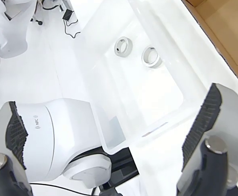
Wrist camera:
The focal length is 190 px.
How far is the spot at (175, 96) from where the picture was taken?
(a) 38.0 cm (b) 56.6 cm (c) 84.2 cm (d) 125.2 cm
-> a
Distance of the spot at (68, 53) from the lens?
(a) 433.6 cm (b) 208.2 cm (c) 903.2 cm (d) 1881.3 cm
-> b
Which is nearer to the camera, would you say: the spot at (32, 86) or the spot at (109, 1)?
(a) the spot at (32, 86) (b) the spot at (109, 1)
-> b
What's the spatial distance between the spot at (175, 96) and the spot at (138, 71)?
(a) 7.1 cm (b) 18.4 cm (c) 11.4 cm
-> c
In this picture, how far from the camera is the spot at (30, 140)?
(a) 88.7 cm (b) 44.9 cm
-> b
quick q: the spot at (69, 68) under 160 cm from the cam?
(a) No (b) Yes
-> a
